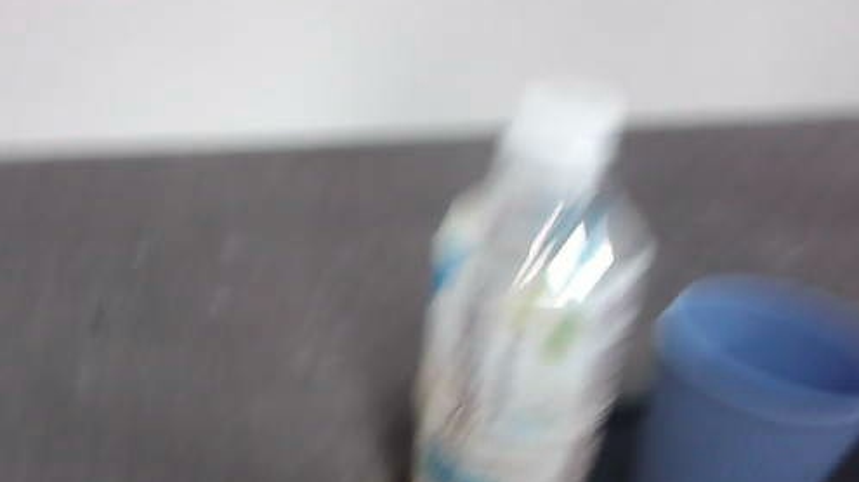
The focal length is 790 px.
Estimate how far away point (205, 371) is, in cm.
45.7
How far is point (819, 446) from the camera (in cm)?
29.3
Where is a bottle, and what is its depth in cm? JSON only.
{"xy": [542, 252], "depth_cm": 22.8}
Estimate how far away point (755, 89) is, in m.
0.851
